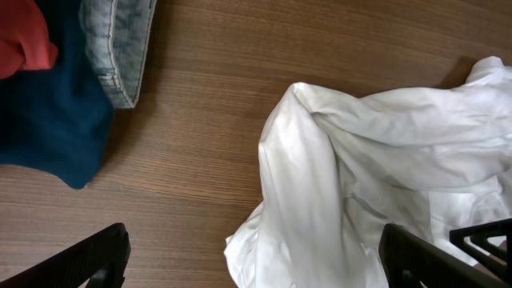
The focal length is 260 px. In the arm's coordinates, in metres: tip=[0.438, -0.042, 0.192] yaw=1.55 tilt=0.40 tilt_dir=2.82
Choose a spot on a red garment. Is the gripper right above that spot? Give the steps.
Red garment: pixel (29, 53)
Going straight down, the gripper lands at: (232, 161)
Offset right in the picture ≈ -0.139 m
Offset up in the picture ≈ 0.086 m
Picture right, in the arm's axes = (cos(yaw), sin(yaw)) = (cos(1.55), sin(1.55)) = (0.021, 1.000)
Picture up, in the arm's axes = (-sin(yaw), cos(yaw)) = (-1.000, 0.021)
Move = offset right * picture right + offset up * picture up = -0.139 * (0.021, 1.000) + 0.086 * (-1.000, 0.021) = (-0.089, -0.137) m
Target = tip + move = (0.438, -0.042) + (-0.089, -0.137) = (0.349, -0.179) m
Length of the move = sqrt((-0.089)^2 + (-0.137)^2) = 0.163 m
Lined up (within 0.02 m)? 0.163 >= 0.02, so no
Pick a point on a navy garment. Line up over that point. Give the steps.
Navy garment: pixel (56, 106)
Going straight down, the gripper lands at: (232, 161)
Offset right in the picture ≈ -0.137 m
Offset up in the picture ≈ 0.053 m
Picture right, in the arm's axes = (cos(yaw), sin(yaw)) = (cos(1.55), sin(1.55)) = (0.021, 1.000)
Picture up, in the arm's axes = (-sin(yaw), cos(yaw)) = (-1.000, 0.021)
Move = offset right * picture right + offset up * picture up = -0.137 * (0.021, 1.000) + 0.053 * (-1.000, 0.021) = (-0.056, -0.136) m
Target = tip + move = (0.438, -0.042) + (-0.056, -0.136) = (0.382, -0.178) m
Length of the move = sqrt((-0.056)^2 + (-0.136)^2) = 0.147 m
Lined up before the move (within 0.02 m)? 0.147 >= 0.02, so no
